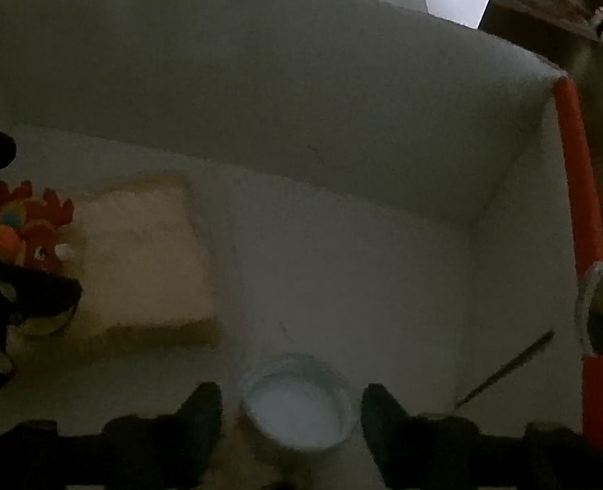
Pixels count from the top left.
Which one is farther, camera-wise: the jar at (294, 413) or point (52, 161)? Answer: point (52, 161)
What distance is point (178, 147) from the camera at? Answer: 25.9cm
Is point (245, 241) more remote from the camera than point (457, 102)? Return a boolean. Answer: true
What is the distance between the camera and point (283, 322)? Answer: 21.7cm
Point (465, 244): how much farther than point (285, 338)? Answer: 3.7cm
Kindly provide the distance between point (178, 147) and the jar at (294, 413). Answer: 16.6cm
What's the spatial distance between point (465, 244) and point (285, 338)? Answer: 10.7cm
